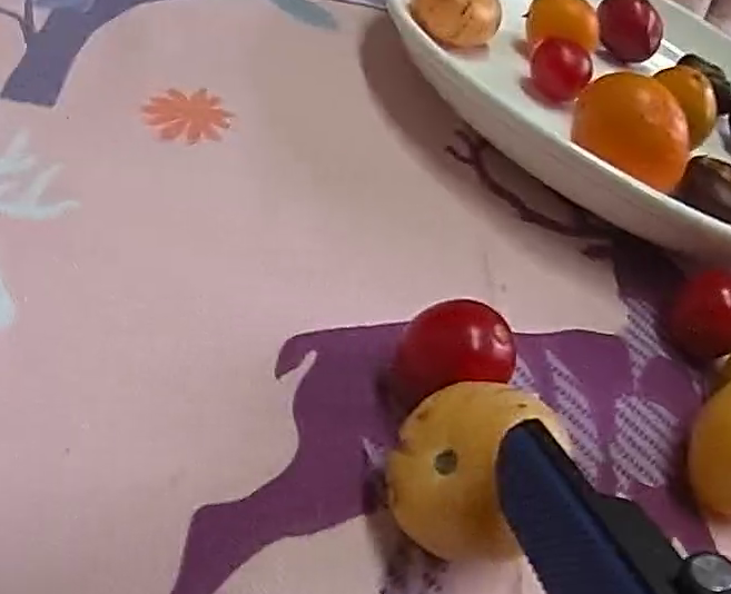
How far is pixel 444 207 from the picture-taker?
0.233 m

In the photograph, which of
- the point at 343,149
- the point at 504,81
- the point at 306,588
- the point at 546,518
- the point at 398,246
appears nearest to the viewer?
the point at 546,518

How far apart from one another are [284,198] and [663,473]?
0.480ft

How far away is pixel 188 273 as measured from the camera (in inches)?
7.40

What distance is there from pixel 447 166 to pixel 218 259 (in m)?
0.099

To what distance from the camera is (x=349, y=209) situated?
0.726 ft

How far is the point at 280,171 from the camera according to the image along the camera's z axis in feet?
0.741

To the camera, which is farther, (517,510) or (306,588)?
(306,588)

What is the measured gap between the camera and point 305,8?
12.30 inches

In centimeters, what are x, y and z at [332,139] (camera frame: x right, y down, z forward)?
(-1.1, -5.7, 24.5)

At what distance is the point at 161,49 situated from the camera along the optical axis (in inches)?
10.29

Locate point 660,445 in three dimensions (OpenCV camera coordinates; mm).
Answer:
(90, 45, 189)

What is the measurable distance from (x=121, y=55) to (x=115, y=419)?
16.8 cm

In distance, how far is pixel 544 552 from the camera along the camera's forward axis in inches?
4.07

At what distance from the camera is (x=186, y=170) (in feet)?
0.709

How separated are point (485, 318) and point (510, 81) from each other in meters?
0.165

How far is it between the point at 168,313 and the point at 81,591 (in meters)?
0.079

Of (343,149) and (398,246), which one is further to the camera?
(343,149)

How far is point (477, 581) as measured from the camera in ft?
0.493

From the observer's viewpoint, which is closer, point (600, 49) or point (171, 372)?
point (171, 372)

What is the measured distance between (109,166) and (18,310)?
0.065m

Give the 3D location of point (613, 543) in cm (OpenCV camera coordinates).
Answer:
(3.6, 3.4, 8.7)

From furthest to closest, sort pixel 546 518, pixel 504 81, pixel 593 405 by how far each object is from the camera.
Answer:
pixel 504 81 > pixel 593 405 > pixel 546 518
